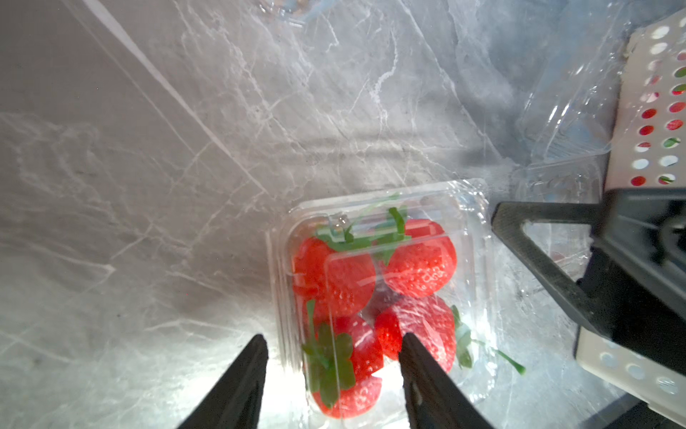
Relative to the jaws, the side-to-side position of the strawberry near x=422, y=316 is 4.0 centimeters right.
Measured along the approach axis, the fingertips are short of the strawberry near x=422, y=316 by 1.8 centimeters.
